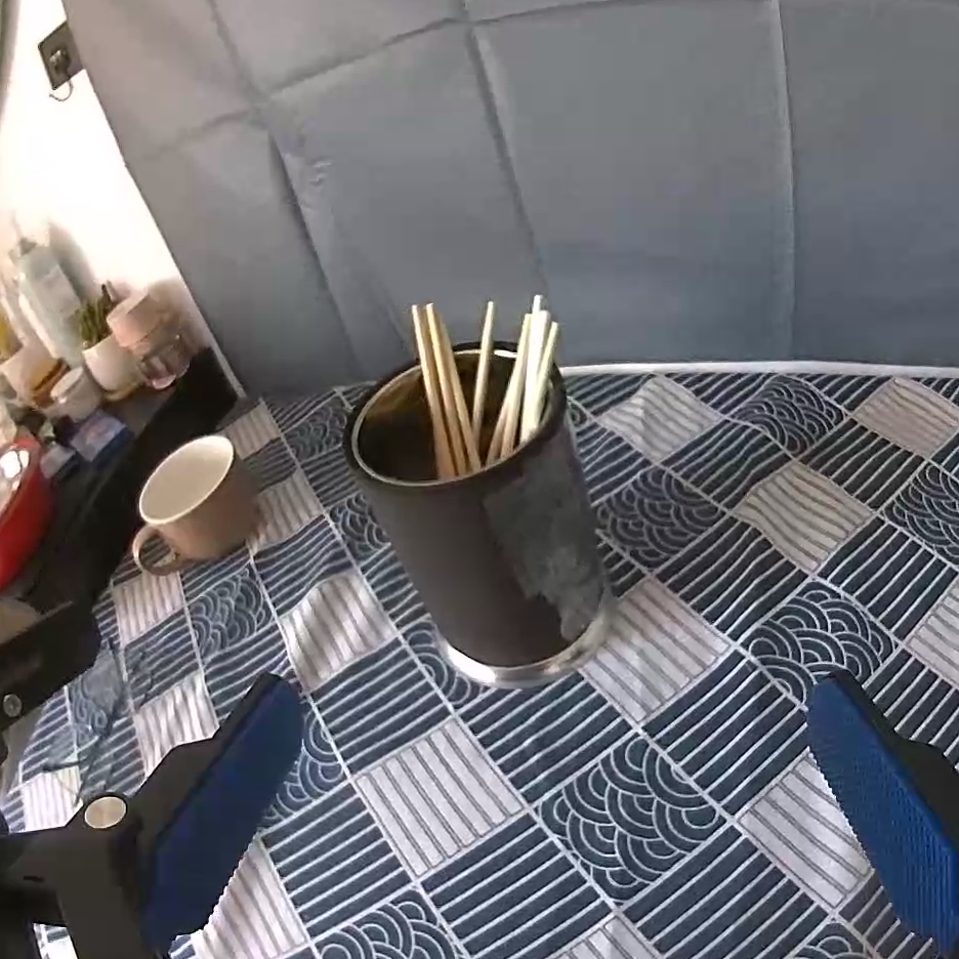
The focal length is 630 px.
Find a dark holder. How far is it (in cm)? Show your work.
Location: (499, 548)
Edge pixels: (392, 543), (587, 497)
Size in the image = √((587 - 392)² + (543 - 497)²) = 200 px
Physical size ≈ 9.7 cm
Distance = focal length · physical size / size in the image = 630 · 9.7 / 200 = 30.6 cm
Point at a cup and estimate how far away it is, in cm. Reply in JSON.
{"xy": [186, 480], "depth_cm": 48.9}
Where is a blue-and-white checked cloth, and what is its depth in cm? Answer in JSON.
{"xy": [596, 910], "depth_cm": 26.4}
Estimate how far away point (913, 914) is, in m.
0.06
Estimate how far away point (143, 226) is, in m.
0.51
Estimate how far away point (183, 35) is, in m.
0.35
